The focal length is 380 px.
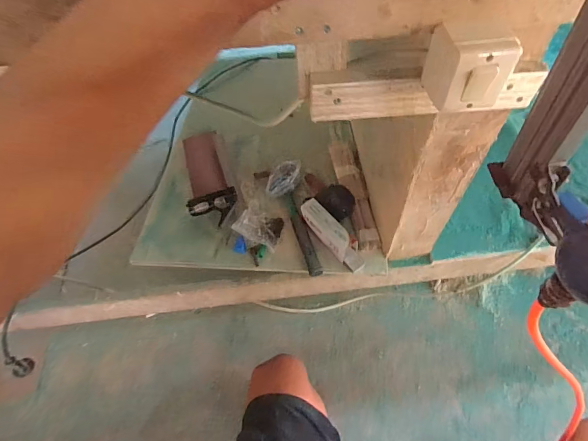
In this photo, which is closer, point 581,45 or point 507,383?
point 581,45

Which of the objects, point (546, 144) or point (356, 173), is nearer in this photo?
point (546, 144)

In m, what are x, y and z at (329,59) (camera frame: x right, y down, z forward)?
(0.031, -0.139, 0.315)

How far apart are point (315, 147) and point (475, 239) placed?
1.259ft

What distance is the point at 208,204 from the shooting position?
0.79 metres

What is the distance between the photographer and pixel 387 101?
1.126 ft

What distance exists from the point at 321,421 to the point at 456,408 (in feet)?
1.07

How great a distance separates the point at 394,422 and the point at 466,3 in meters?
0.76

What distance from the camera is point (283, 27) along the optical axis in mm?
271

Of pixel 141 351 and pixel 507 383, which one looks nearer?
pixel 507 383

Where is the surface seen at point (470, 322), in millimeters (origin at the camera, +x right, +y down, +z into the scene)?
(397, 226, 825)

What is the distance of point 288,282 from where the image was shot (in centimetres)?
72.9

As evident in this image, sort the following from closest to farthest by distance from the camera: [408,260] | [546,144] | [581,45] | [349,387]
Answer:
[581,45] < [546,144] < [408,260] < [349,387]

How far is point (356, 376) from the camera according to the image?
2.649 ft

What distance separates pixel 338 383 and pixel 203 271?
14.41 inches

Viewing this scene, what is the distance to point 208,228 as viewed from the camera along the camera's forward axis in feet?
2.67

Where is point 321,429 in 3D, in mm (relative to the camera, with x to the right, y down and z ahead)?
(45, 323, 602)

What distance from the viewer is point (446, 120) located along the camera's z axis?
1.296 feet

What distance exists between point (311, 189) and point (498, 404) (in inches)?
22.67

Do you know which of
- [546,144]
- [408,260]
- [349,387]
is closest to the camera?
[546,144]

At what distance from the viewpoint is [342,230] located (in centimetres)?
68.5

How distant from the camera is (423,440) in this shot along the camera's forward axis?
2.428 feet

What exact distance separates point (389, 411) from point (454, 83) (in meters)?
0.70
